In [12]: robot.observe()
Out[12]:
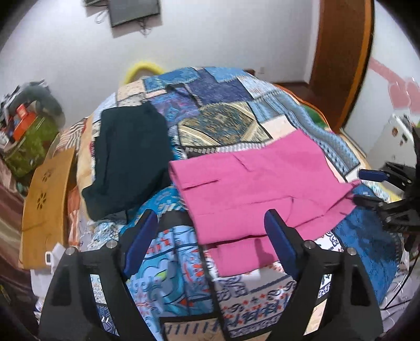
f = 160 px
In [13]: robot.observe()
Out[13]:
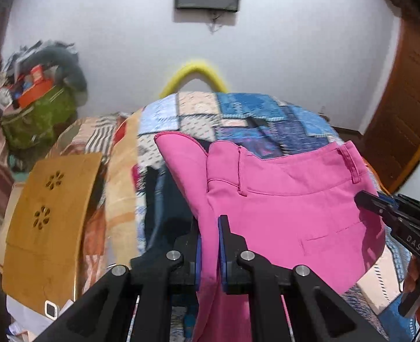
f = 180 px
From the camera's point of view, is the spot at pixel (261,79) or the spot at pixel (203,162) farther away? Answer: the spot at pixel (261,79)
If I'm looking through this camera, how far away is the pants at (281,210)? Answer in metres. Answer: 0.136 metres
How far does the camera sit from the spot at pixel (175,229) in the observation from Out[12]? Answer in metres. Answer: 0.186 metres
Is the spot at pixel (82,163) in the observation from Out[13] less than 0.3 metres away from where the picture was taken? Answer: no
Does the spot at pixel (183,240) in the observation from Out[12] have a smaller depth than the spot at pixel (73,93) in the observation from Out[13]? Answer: yes
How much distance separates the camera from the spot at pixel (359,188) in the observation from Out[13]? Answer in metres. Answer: 0.153 metres
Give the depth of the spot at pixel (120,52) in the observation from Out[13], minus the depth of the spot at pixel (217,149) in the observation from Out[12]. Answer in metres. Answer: 0.551 metres
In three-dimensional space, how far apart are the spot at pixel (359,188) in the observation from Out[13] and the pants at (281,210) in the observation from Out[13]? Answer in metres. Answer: 0.117 metres
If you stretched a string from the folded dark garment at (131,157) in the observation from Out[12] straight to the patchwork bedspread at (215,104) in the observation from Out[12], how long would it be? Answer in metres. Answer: 0.285 metres
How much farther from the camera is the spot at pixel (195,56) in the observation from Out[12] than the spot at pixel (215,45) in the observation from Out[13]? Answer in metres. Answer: 0.189 metres
